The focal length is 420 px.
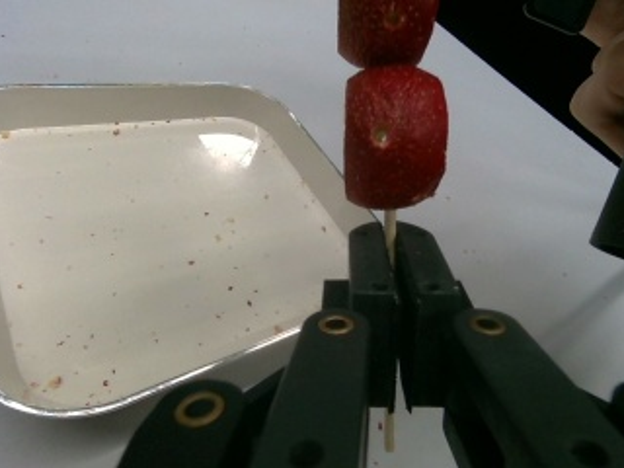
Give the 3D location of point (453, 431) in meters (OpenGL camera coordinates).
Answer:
(0.024, -0.034, -0.070)

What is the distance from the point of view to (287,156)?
0.772 feet

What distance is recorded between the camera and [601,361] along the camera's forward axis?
8.06 inches

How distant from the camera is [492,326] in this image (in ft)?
0.22

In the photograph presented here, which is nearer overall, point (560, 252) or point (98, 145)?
point (98, 145)

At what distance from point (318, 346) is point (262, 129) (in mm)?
199

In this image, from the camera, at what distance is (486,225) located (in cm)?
25.6

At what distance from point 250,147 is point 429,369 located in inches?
7.16

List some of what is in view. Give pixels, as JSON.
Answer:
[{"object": "skewer", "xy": [390, 231]}]

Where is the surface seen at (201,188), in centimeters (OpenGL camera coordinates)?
(-5.1, 2.1, -20.1)

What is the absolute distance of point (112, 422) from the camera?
0.428ft

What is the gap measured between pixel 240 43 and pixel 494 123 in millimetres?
222

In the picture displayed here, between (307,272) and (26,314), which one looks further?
(307,272)

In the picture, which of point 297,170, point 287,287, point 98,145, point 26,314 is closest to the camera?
point 26,314

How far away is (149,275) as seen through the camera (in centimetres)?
16.3

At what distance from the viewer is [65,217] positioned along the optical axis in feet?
0.56

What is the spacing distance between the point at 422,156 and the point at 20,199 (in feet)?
0.53

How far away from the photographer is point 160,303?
157 mm
